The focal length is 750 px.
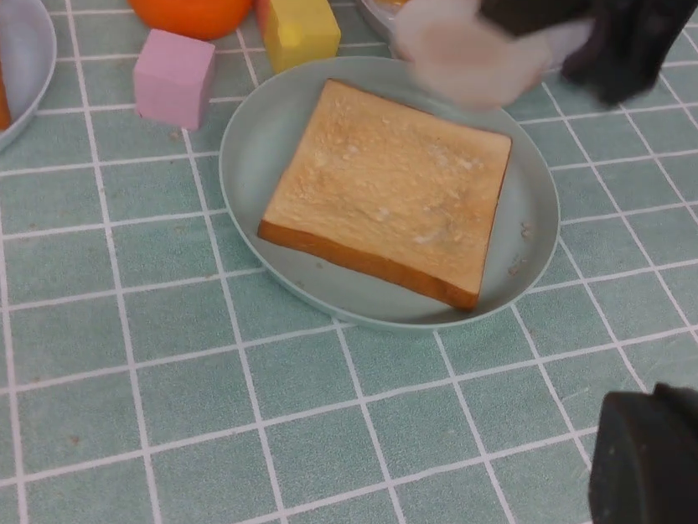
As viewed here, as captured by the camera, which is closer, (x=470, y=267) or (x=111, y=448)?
(x=111, y=448)

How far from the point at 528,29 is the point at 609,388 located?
0.595ft

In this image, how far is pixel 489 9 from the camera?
305mm

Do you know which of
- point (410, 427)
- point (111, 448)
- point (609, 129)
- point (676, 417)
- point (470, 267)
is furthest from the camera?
point (609, 129)

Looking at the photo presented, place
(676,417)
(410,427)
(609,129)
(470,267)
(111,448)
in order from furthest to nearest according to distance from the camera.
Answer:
(609,129) > (470,267) > (410,427) > (111,448) > (676,417)

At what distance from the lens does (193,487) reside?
12.11 inches

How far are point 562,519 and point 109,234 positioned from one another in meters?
0.248

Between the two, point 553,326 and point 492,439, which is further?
point 553,326

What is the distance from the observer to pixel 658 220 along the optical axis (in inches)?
17.87

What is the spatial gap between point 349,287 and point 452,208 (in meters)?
0.070

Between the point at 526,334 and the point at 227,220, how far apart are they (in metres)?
0.164

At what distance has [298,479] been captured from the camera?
1.042 ft

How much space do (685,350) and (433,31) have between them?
215 millimetres

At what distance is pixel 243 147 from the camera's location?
0.409 m

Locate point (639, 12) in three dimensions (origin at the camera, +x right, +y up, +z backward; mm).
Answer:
(92, 79, -239)

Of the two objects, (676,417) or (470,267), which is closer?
(676,417)

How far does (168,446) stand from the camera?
31.5cm

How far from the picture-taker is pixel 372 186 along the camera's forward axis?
39.5cm

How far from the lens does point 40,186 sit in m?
0.380

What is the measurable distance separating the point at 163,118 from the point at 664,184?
1.005 feet

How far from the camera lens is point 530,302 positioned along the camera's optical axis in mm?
398

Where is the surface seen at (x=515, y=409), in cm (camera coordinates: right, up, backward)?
(7.9, -7.0, -35.8)

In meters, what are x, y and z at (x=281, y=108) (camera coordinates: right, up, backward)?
(-0.038, 0.088, -0.432)
